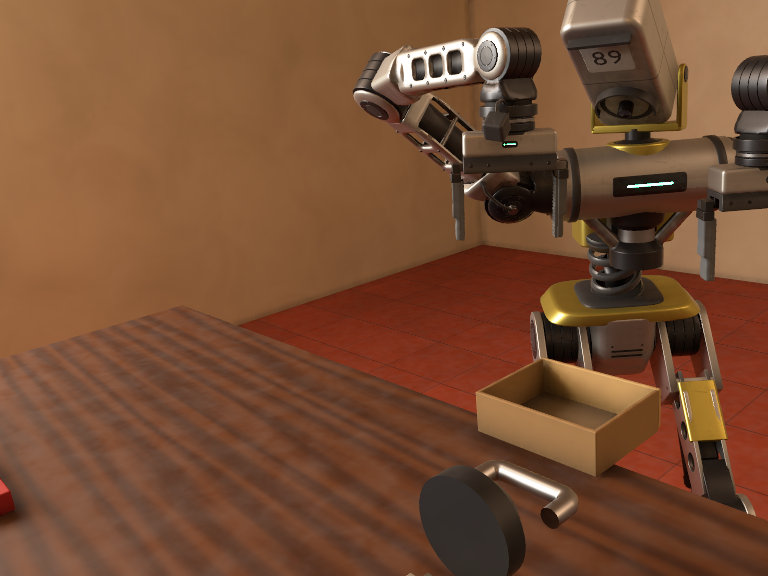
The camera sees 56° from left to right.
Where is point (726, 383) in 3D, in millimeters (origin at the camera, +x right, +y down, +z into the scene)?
(1309, 365, 2745)

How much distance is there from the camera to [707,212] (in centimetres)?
82.5

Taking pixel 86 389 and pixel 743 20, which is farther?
pixel 743 20

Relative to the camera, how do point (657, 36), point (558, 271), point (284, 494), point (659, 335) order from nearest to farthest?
point (284, 494) → point (657, 36) → point (659, 335) → point (558, 271)

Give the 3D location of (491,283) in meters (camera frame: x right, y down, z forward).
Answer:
(0.644, -0.027, 4.301)

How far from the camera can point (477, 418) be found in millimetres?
949

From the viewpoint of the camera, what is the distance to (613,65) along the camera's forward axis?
3.531 ft

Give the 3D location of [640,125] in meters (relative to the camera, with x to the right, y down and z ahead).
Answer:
(0.428, -0.271, 1.199)

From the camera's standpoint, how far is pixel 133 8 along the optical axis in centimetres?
335.2

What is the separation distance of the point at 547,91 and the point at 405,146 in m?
0.953

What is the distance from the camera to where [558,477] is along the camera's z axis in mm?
832

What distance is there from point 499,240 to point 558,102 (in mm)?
1078

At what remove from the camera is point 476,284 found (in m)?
4.310

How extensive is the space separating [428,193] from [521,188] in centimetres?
364.8

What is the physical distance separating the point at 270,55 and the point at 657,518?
11.732ft

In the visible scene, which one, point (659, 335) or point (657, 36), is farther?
point (659, 335)

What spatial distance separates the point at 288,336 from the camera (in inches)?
146.97

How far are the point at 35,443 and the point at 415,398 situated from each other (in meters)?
0.558

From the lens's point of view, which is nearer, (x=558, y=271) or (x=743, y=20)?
(x=743, y=20)

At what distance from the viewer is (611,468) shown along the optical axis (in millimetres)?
840

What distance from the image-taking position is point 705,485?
1296 millimetres

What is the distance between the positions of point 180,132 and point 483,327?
1803 mm

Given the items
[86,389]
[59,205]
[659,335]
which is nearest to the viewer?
[86,389]
